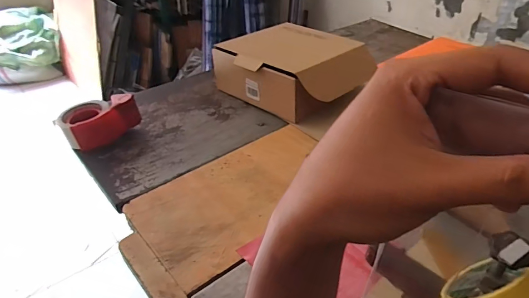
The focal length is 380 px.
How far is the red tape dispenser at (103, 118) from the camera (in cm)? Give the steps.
Edges: (64, 134), (139, 109)
Real size ~ 15.7 cm
Size in the image = sqrt((139 - 64)**2 + (134 - 109)**2) = 79 px
Distance = focal length * real size / size in the image = 380 * 15.7 / 79 = 75.5 cm
